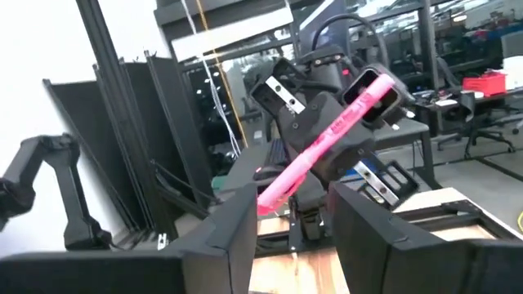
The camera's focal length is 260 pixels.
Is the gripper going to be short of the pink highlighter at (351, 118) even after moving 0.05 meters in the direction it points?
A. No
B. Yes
B
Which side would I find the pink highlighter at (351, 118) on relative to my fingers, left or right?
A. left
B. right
B
